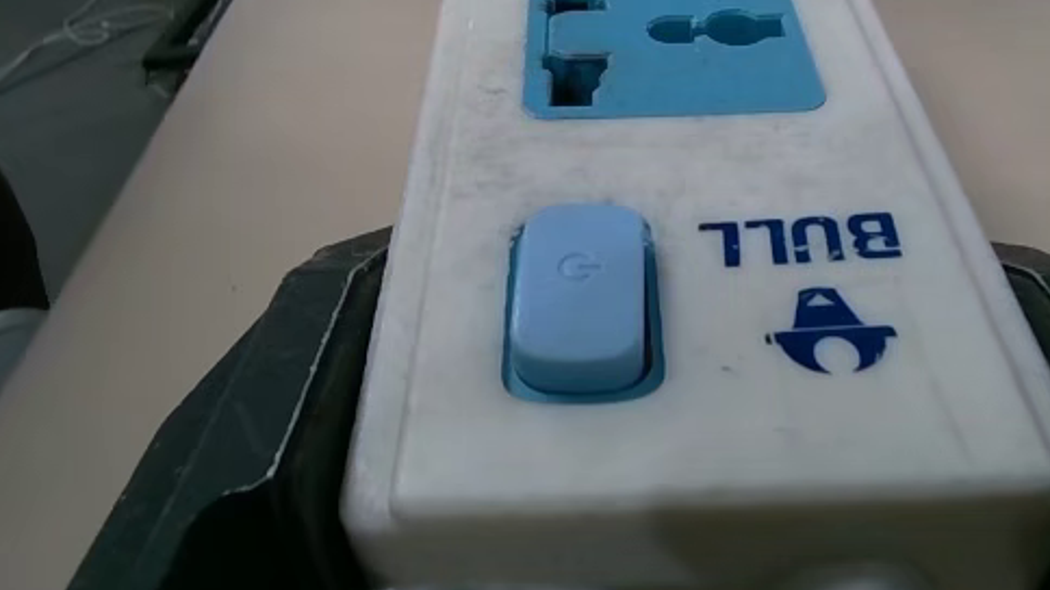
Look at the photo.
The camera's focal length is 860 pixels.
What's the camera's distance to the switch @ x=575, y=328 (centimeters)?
6.4 centimeters, roughly.
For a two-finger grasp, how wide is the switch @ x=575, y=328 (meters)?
Approximately 0.010 meters.
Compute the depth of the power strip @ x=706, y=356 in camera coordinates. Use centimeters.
The power strip @ x=706, y=356 sits about 6.5 centimeters away.
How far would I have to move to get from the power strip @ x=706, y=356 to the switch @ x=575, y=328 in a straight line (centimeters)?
About 1.0 centimeters.
